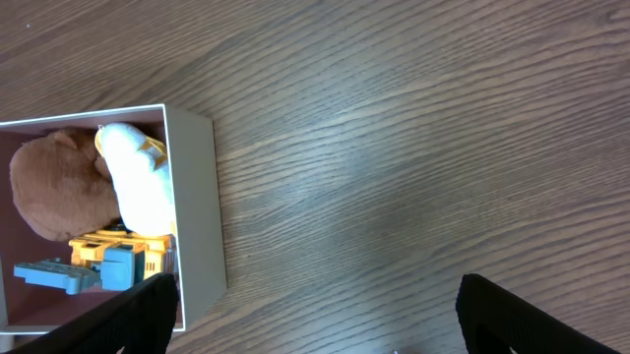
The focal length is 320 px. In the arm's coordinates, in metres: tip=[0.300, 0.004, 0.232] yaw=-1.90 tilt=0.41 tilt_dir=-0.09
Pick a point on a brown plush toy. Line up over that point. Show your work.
Brown plush toy: at (64, 195)
Spot straight below the gripper: (338, 201)
Gap right in the image ≈ -0.251 m
Gap up in the image ≈ 0.010 m
Image right, in the arm's axes = (cos(yaw), sin(yaw)) = (cos(-1.90), sin(-1.90)) = (-0.323, -0.946)
Image up, in the arm's axes = (-sin(yaw), cos(yaw)) = (0.946, -0.323)
Move = gap right × image right + gap up × image up = -0.251 × (-0.323, -0.946) + 0.010 × (0.946, -0.323) = (0.091, 0.234) m
Target = tip + move = (0.300, 0.004) + (0.091, 0.234) = (0.391, 0.238) m
Length of the move = √(0.091² + 0.234²) = 0.251 m
Lined up before the move (within 0.02 m)? 0.251 ≥ 0.02, so no
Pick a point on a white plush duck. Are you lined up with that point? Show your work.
White plush duck: at (134, 152)
Spot straight below the gripper: (338, 201)
Gap right in the image ≈ -0.188 m
Gap up in the image ≈ 0.050 m
Image right, in the arm's axes = (cos(yaw), sin(yaw)) = (cos(-1.90), sin(-1.90)) = (-0.323, -0.946)
Image up, in the arm's axes = (-sin(yaw), cos(yaw)) = (0.946, -0.323)
Move = gap right × image right + gap up × image up = -0.188 × (-0.323, -0.946) + 0.050 × (0.946, -0.323) = (0.108, 0.162) m
Target = tip + move = (0.300, 0.004) + (0.108, 0.162) = (0.408, 0.166) m
Length of the move = √(0.108² + 0.162²) = 0.195 m
Lined up (within 0.02 m)? 0.195 ≥ 0.02, so no
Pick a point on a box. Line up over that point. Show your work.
Box: at (37, 308)
Spot straight below the gripper: (338, 201)
Gap right in the image ≈ -0.302 m
Gap up in the image ≈ -0.107 m
Image right, in the arm's axes = (cos(yaw), sin(yaw)) = (cos(-1.90), sin(-1.90)) = (-0.323, -0.946)
Image up, in the arm's axes = (-sin(yaw), cos(yaw)) = (0.946, -0.323)
Move = gap right × image right + gap up × image up = -0.302 × (-0.323, -0.946) + (-0.107) × (0.946, -0.323) = (-0.004, 0.320) m
Target = tip + move = (0.300, 0.004) + (-0.004, 0.320) = (0.296, 0.324) m
Length of the move = √((-0.004)² + 0.320²) = 0.320 m
Lined up before the move (within 0.02 m)? 0.320 ≥ 0.02, so no
